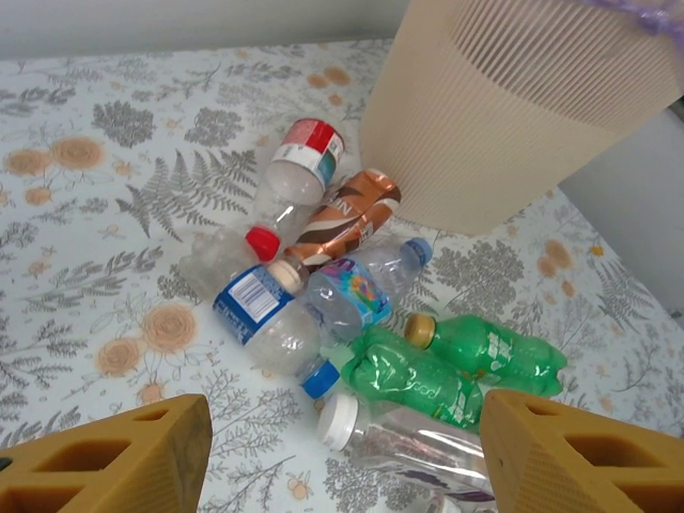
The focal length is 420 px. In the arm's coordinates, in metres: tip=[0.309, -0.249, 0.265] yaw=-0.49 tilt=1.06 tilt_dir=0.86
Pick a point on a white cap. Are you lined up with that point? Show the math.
White cap: pixel (336, 422)
Spot straight below the gripper: (216, 492)
Offset right in the picture ≈ 0.073 m
Offset up in the picture ≈ 0.042 m
Picture right, in the arm's axes = (cos(yaw), sin(yaw)) = (cos(-0.49), sin(-0.49)) = (0.882, -0.471)
Picture up, in the arm's axes = (-sin(yaw), cos(yaw)) = (0.471, 0.882)
Move = offset right × picture right + offset up × picture up = 0.073 × (0.882, -0.471) + 0.042 × (0.471, 0.882) = (0.084, 0.003) m
New position = tip + move = (0.309, -0.249) + (0.084, 0.003) = (0.393, -0.246) m
Length of the move = √(0.084² + 0.003²) = 0.084 m
Lined up (within 0.02 m)? 0.084 ≥ 0.02, so no
